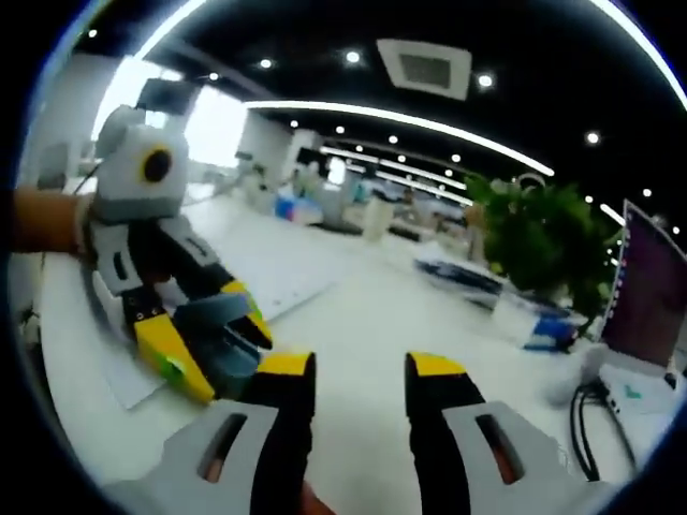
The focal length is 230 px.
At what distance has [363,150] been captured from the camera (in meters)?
5.13

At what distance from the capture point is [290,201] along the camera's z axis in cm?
62.9

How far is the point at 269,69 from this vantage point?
2.86m

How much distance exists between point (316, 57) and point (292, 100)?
1.73m

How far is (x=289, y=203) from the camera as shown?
62.9 cm

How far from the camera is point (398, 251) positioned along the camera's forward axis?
690mm

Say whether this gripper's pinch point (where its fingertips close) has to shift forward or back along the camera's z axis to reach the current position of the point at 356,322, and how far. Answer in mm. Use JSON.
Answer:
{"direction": "forward", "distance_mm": 84}

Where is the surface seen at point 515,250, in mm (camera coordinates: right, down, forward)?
(247, 1, 291)

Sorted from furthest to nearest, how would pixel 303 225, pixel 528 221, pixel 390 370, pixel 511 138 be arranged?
pixel 511 138 > pixel 303 225 > pixel 528 221 > pixel 390 370

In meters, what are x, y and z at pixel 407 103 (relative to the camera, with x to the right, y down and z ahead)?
(0.847, -2.434, 3.166)

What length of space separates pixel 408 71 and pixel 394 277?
2.65 meters

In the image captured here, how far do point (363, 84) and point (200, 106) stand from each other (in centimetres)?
324.6

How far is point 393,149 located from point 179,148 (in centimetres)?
544.5

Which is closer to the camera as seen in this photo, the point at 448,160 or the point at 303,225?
the point at 303,225

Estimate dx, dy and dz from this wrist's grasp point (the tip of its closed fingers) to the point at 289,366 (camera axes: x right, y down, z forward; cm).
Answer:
(-4.0, -0.6, -4.3)

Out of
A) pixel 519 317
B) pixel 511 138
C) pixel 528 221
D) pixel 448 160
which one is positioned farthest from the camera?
pixel 448 160

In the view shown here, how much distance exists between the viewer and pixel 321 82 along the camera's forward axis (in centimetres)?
310.8

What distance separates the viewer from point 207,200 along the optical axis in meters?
0.59

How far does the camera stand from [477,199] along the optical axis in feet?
1.27

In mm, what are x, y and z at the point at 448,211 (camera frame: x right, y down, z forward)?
(2169, -896, 5047)

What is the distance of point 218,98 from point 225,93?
0.22 m

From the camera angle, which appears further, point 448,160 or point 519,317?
point 448,160

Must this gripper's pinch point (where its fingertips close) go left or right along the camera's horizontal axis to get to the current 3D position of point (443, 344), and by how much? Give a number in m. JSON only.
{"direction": "right", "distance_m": 0.078}

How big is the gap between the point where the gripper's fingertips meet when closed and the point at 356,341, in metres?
0.06

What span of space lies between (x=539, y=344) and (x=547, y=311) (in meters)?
0.05

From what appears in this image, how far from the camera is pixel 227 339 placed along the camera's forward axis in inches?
4.19

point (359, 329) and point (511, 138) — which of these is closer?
point (359, 329)
